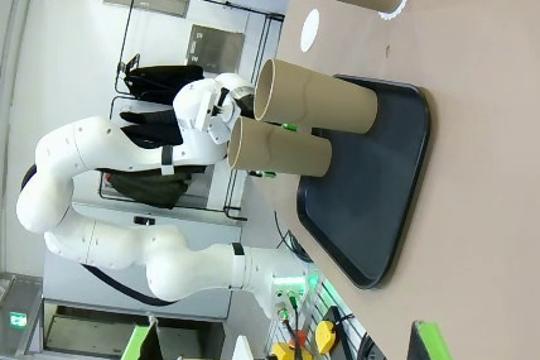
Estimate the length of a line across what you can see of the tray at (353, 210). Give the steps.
True size ≈ 26.2 cm
Edges: (337, 263), (386, 83)
Size in the image = √((386 − 337)² + (263 − 83)²) = 187 px
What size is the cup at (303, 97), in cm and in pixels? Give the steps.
True size ≈ 17.0 cm
Edges: (257, 86), (375, 116)
Size in the image = √((375 − 257)² + (116 − 86)²) = 122 px
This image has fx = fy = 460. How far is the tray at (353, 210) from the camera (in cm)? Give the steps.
Distance from the camera = focal length × true size ÷ size in the image = 460 × 26.2 ÷ 187 = 64.4 cm
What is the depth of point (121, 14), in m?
3.81
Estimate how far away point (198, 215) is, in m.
4.55
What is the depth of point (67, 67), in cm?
381.6
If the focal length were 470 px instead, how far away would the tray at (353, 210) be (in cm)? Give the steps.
Distance from the camera = focal length × true size ÷ size in the image = 470 × 26.2 ÷ 187 = 65.9 cm
